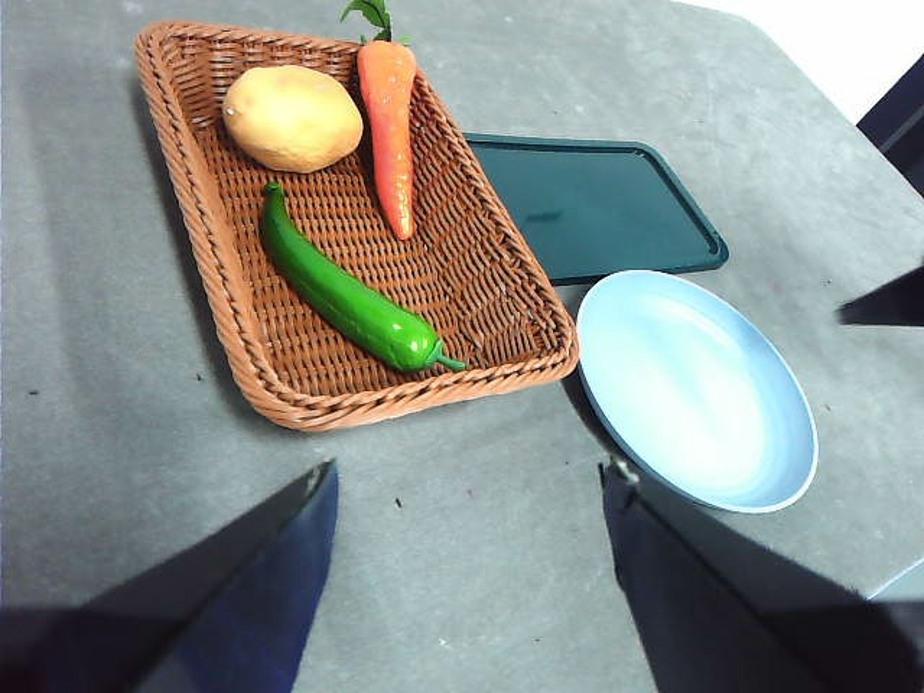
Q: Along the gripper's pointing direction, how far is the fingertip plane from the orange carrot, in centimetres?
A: ~35.3 cm
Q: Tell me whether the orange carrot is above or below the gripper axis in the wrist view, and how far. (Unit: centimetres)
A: Up 5.7 cm
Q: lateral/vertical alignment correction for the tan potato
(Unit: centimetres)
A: Left 10.8 cm; up 6.2 cm
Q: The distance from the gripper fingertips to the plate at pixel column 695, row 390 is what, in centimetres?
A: ~40.2 cm
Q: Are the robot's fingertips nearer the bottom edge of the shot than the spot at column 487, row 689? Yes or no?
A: No
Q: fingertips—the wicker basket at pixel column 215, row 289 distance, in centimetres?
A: ~23.3 cm
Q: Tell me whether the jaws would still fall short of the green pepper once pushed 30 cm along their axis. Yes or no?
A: No
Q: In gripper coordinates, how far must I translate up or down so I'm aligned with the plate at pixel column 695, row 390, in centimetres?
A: Down 13.1 cm
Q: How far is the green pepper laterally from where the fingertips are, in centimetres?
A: Left 6.9 cm
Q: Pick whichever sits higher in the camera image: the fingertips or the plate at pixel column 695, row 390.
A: The plate at pixel column 695, row 390
